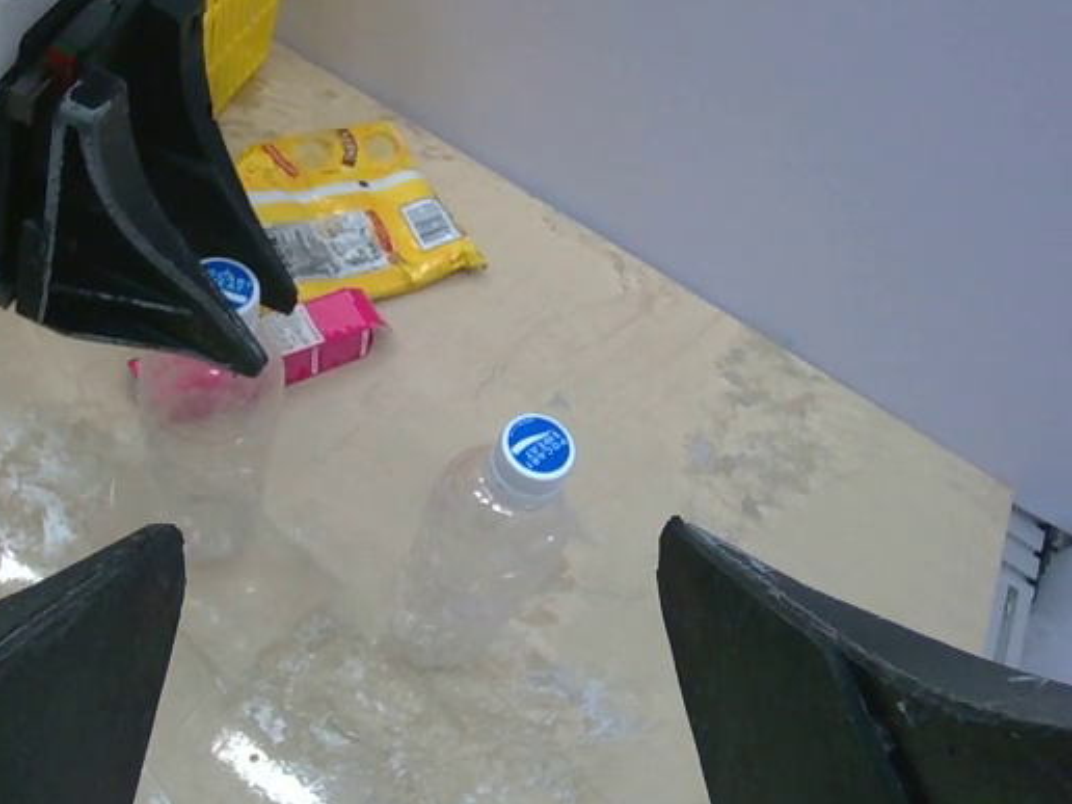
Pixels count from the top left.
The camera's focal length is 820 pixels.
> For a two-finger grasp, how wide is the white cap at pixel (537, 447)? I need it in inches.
The white cap at pixel (537, 447): about 1.1 inches.
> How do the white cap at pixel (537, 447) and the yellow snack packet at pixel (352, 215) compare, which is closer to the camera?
The white cap is closer.
